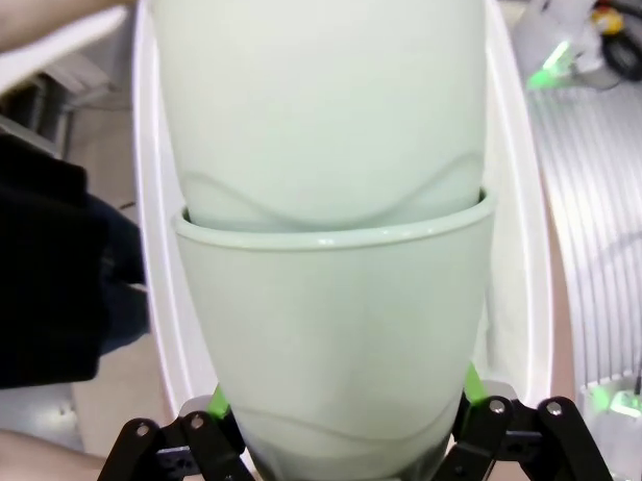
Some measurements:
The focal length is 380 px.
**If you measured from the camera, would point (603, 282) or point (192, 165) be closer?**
point (192, 165)

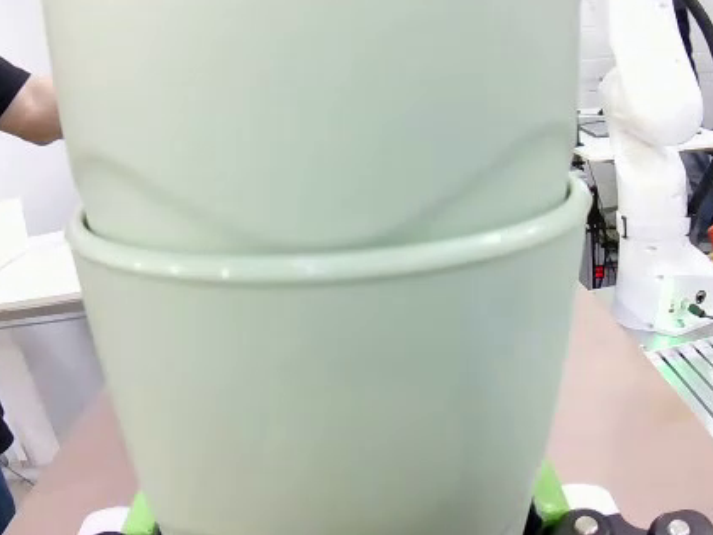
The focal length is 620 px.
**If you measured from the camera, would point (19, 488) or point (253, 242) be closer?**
point (253, 242)

